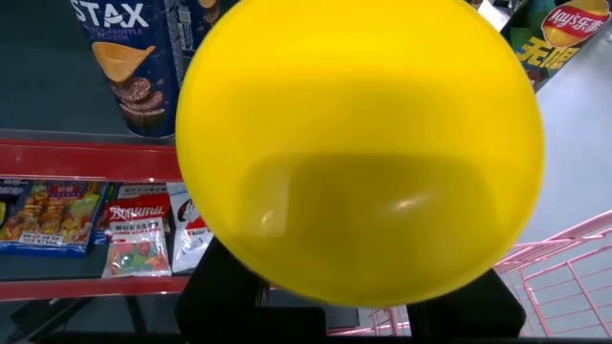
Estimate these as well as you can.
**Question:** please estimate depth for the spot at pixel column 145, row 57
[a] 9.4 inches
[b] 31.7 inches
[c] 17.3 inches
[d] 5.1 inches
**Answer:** [a]

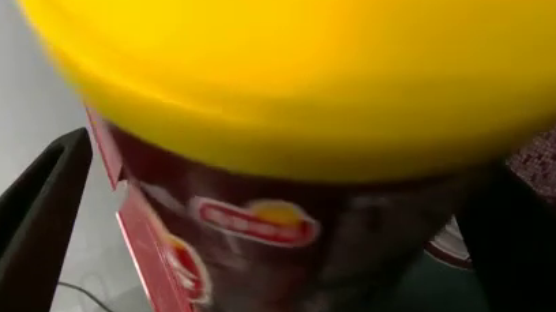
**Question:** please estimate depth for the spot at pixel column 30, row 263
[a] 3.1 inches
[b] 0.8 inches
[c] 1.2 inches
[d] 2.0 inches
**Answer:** [a]

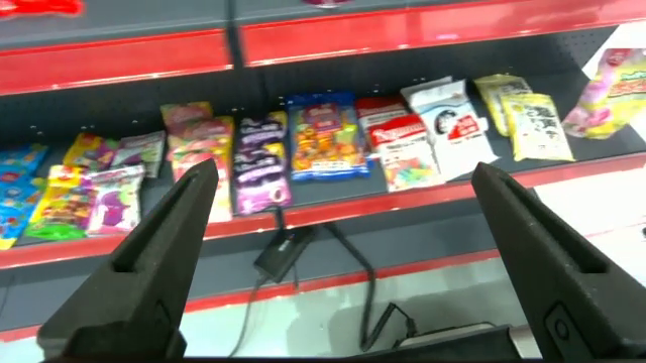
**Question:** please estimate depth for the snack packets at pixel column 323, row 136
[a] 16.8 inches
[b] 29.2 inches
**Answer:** [b]

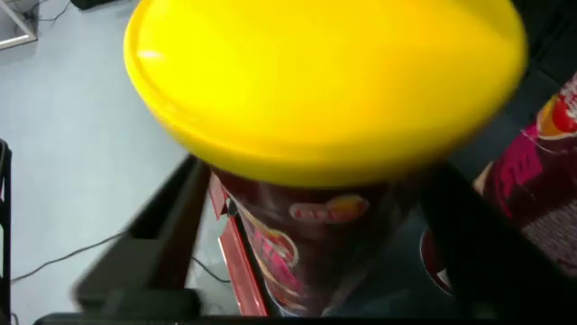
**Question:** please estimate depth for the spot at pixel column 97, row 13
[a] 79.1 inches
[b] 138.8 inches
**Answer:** [a]

